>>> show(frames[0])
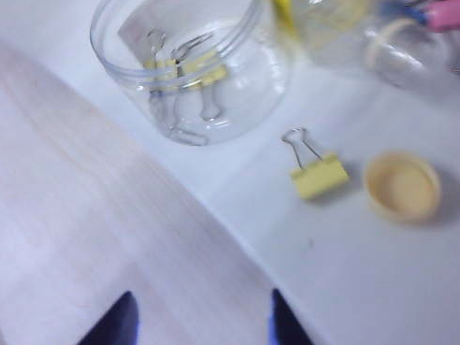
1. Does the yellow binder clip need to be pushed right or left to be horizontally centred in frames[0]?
left
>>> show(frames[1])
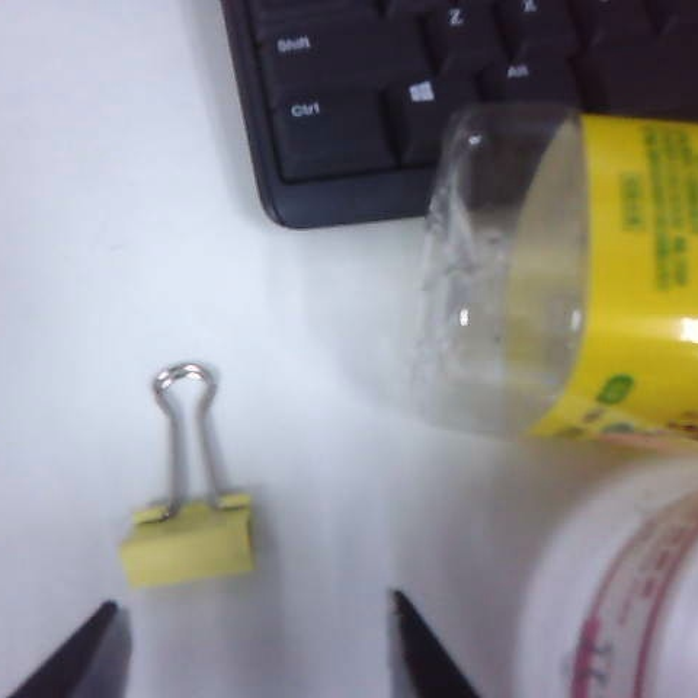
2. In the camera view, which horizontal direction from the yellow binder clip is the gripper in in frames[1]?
right
